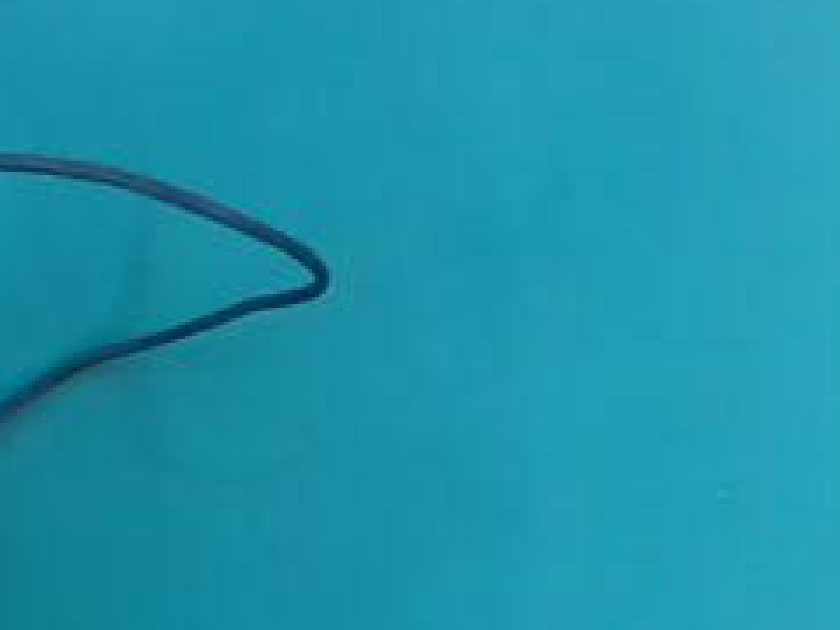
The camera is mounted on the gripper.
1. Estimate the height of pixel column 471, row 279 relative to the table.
0.0 cm
